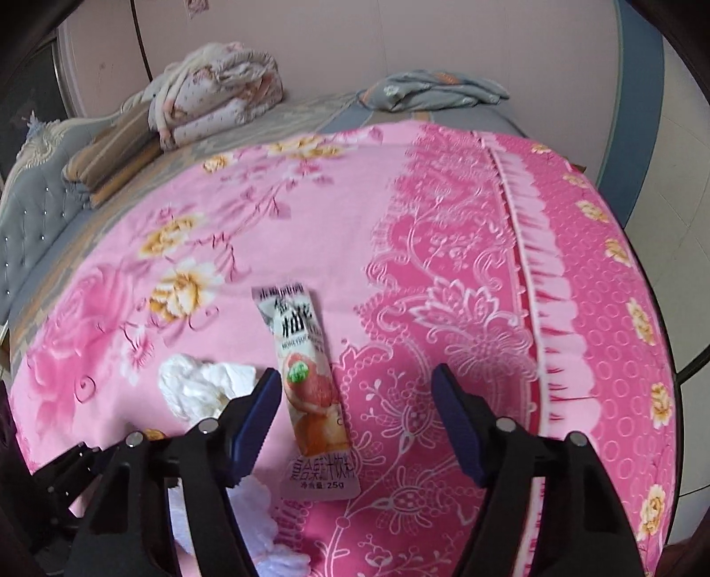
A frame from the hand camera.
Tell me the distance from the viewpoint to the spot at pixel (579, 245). Approx. 20.7 centimeters
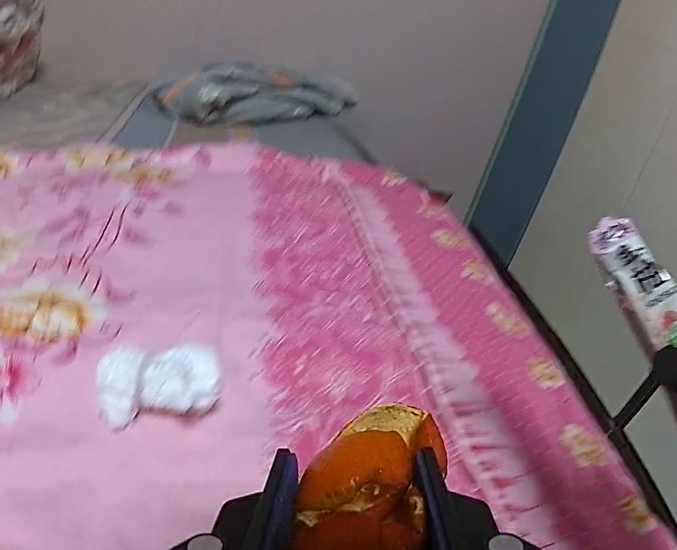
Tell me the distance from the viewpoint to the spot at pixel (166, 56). Approx. 140.2 centimeters
